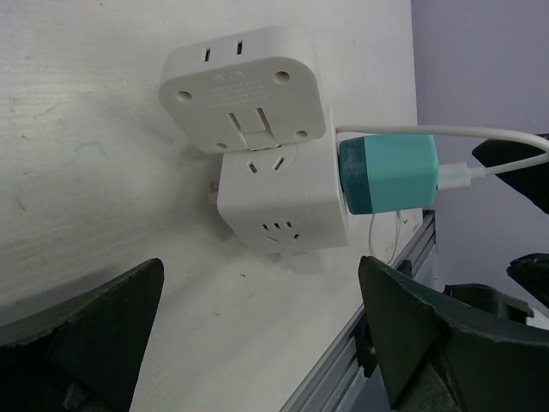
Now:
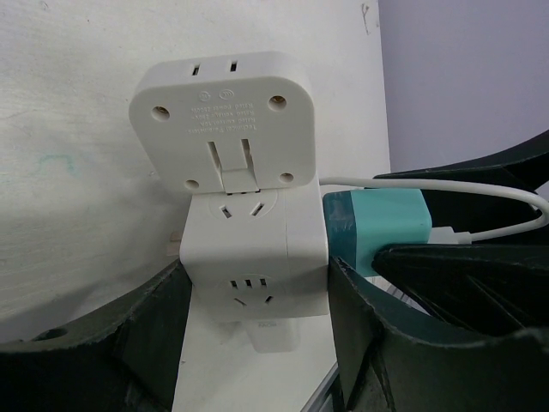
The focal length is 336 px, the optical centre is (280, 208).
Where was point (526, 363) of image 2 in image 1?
on the gripper
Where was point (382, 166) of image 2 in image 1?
[407, 110]
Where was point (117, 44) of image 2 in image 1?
[130, 23]
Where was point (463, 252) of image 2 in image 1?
moved
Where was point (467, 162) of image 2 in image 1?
moved
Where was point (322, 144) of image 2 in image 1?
[342, 96]
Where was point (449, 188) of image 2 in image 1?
moved
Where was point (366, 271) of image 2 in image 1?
moved
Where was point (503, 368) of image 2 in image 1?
on the gripper
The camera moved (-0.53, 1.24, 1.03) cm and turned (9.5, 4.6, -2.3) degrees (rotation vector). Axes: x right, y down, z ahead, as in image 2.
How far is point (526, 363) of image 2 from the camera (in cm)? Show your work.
Same point in image 1: it moves with the camera, so can't triangulate
Depth ≈ 3.7 cm
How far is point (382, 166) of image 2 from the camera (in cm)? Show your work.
Same point in image 1: (407, 110)
Lens distortion: small
With the camera's turn undone = (407, 110) rotated by (-9.5, -4.6, 2.3) degrees = (376, 174)
Parallax in y = 174 - 166 = 8 px, too small to triangulate
Depth ≈ 56.1 cm
